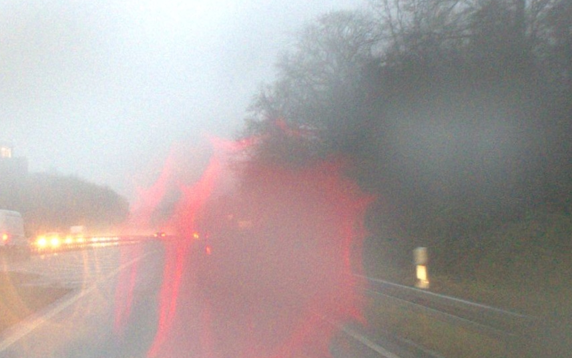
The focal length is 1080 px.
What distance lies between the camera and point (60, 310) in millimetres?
20442

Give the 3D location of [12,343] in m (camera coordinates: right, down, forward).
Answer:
(-3.70, 2.11, 14.28)

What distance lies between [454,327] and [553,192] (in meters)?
22.2

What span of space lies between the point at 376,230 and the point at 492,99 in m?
24.1

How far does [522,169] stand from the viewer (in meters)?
38.1

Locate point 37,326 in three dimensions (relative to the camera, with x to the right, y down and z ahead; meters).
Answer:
(-3.96, 2.24, 16.87)

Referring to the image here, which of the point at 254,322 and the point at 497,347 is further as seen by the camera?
the point at 254,322

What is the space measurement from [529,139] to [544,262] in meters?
12.3

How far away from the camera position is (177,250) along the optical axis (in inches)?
1057

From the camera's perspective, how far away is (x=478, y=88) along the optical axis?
37964 mm

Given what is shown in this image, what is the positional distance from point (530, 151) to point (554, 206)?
375cm

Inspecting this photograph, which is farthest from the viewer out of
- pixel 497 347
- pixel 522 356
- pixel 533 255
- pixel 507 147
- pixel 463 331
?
pixel 507 147

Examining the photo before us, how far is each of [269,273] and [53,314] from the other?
332 inches

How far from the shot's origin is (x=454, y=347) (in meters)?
13.8

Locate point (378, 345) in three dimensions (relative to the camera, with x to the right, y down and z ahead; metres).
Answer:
(1.29, 2.22, 15.08)

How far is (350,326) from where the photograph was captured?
1782cm

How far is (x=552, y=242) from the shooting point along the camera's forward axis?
25987mm

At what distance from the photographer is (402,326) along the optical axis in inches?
652

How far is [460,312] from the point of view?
1498 centimetres

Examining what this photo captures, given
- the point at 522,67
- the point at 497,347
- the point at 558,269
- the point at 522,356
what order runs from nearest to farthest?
1. the point at 522,356
2. the point at 497,347
3. the point at 558,269
4. the point at 522,67

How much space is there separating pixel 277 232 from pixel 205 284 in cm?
217

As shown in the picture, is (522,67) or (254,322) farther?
(522,67)
